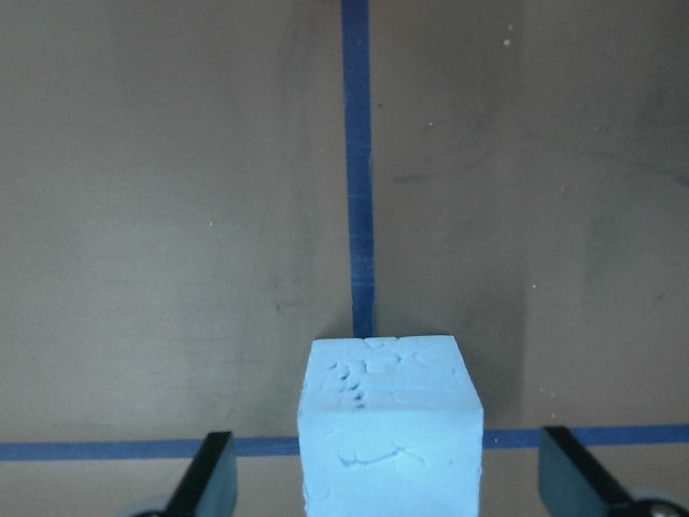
Tell me the distance from the viewpoint to the spot at pixel (102,288). No need to be exact.
=> Around 21 cm
Say the depth of the spot at pixel (159,246). No need to be exact.
=> Around 21 cm
Is the distance from the camera to the spot at pixel (624,53) greater than the distance to the spot at pixel (137,423)?
=> No
Assess if the spot at pixel (550,465) is at a larger distance from the camera than the spot at pixel (348,196).
=> No
Any idea how far the spot at pixel (550,465) is from the spot at pixel (137,423)? No need to be exact.
=> Around 18 cm
How far away from the viewer does the spot at pixel (223,166) sit? No need to be exact.
=> Around 20 cm
Roughly how far is the spot at pixel (348,196) from the spot at pixel (159,246) in the actual scene? No need to be exact.
=> Around 8 cm
Judging from the image, how far is the spot at pixel (624,53) from the spot at pixel (223,166)? No need to be exact.
=> Around 16 cm
